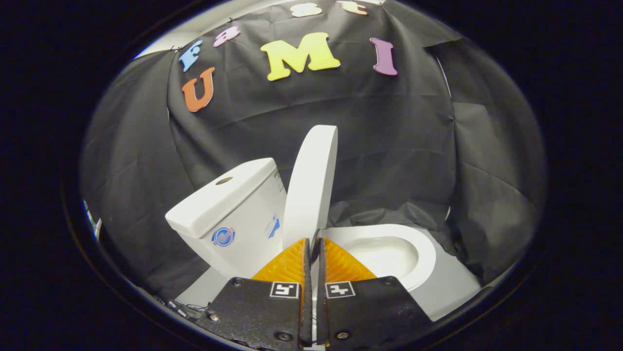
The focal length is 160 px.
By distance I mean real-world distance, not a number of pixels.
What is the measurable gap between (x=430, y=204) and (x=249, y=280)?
1213mm

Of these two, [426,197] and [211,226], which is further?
[426,197]

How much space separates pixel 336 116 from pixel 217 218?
30.20 inches

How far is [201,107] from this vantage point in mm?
732

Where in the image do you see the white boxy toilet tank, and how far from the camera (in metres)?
[244,219], 0.293 metres

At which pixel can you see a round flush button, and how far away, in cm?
[224, 181], 33.7 cm

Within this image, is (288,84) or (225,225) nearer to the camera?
(225,225)

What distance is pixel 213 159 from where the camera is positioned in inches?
36.81

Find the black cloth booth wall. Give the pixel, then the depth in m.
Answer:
[399, 146], 0.810 m

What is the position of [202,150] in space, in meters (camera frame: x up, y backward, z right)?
(0.228, -0.888, -0.810)

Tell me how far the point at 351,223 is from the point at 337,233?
0.652 m

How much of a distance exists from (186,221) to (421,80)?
1.107 metres

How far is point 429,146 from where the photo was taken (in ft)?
2.421

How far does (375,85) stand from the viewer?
0.639 metres

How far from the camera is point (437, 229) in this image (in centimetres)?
80.3

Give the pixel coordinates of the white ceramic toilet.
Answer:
(428, 253)

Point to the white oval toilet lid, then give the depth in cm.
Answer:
(311, 190), 13.3 cm

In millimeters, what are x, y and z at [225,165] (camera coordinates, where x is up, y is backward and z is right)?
(97, -964, -632)

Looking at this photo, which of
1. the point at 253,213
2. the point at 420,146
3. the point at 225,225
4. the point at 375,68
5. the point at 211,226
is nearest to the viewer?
the point at 211,226

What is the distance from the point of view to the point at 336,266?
90 mm

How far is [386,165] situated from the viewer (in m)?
0.886

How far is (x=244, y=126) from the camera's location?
2.735 feet
